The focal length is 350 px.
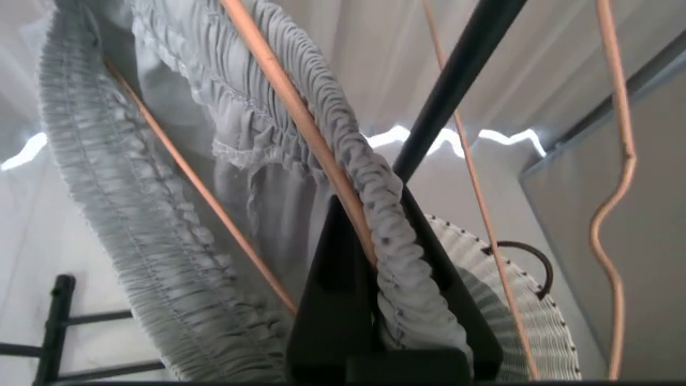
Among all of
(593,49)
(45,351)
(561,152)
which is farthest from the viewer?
(561,152)

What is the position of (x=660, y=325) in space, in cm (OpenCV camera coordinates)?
(92.6, 38.4, 98.5)

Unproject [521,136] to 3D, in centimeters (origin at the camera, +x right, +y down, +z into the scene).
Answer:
(78.2, -24.5, 149.1)

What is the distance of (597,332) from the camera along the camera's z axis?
3.821ft

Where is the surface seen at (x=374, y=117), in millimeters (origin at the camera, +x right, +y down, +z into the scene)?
(119, -272, 1243)

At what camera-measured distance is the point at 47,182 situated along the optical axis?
3.564 feet

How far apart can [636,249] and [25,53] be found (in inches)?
69.79

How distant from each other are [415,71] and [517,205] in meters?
0.734

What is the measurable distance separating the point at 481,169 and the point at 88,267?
144.0cm

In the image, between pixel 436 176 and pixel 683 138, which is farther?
pixel 436 176

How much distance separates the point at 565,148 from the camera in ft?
4.132

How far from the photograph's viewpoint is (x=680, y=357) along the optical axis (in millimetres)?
950

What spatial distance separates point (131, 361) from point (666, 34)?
1801 millimetres

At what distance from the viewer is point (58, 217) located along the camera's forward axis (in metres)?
1.051

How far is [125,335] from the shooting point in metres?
0.946

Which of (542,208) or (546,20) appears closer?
(546,20)

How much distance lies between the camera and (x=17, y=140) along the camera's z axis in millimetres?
1071

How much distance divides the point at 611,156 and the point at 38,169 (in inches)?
72.95

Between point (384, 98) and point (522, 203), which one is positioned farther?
point (522, 203)

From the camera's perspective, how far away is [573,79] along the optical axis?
1.177 m

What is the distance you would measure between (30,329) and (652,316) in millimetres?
1756

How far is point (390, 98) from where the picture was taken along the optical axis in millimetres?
1156

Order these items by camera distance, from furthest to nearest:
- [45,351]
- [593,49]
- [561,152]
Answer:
[561,152]
[593,49]
[45,351]
